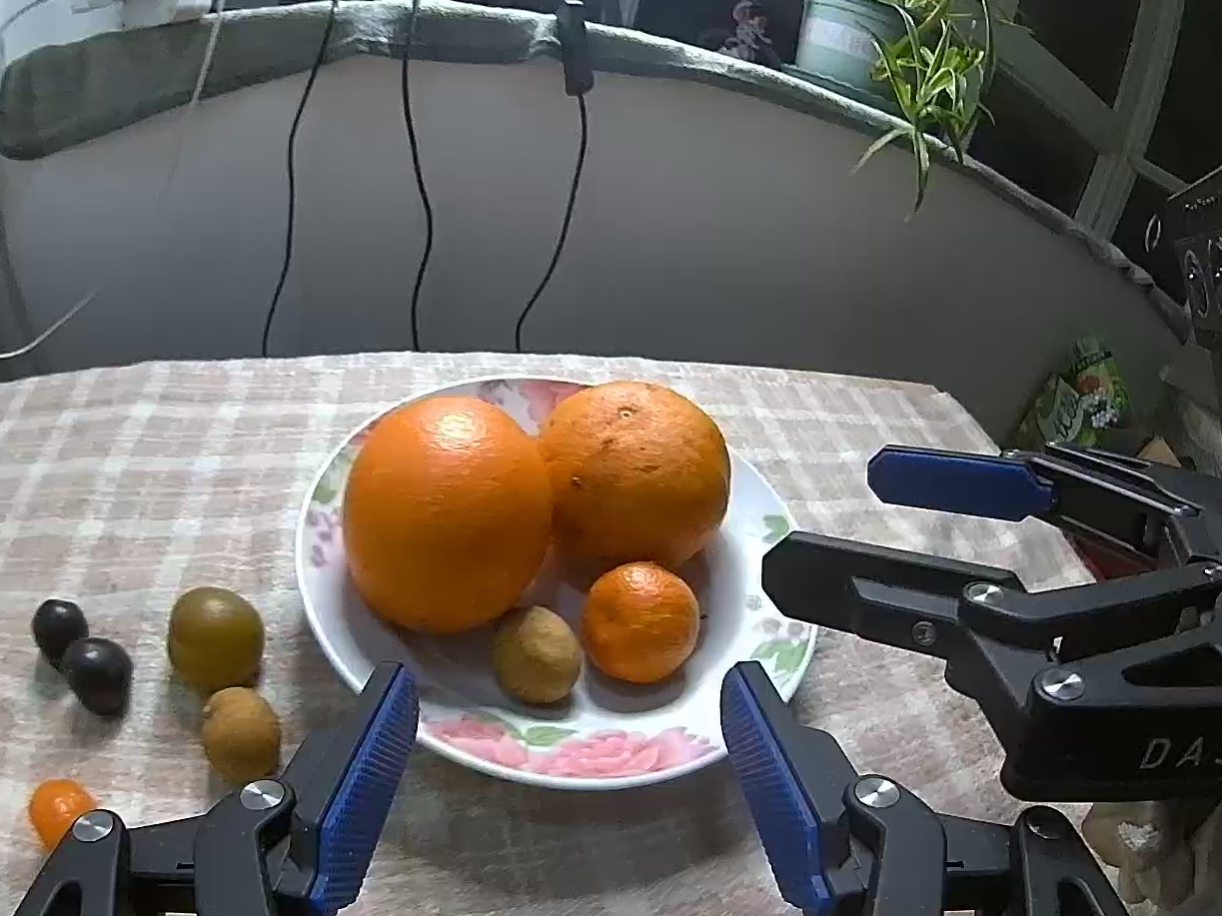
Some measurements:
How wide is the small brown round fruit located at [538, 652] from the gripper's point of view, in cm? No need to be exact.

3 cm

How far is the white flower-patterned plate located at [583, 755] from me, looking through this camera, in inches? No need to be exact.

6 in

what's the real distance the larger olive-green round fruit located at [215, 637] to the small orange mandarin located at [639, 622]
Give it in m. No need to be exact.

0.13 m

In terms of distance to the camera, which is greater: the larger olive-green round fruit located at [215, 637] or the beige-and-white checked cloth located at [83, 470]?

The beige-and-white checked cloth

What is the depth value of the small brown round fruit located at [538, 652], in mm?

172 mm

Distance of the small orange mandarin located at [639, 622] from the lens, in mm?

178 mm

